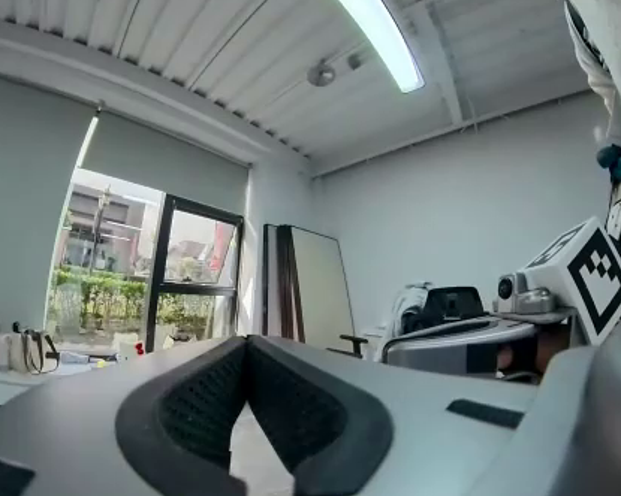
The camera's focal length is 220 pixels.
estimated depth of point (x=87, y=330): 4.1 feet
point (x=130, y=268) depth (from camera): 5.3 feet
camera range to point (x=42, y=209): 3.1 feet
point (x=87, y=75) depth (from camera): 3.2 feet
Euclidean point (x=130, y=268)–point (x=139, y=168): 3.2 feet
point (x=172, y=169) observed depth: 6.3 feet
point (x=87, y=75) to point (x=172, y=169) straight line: 4.0 feet
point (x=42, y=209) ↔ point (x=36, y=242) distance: 0.9 feet
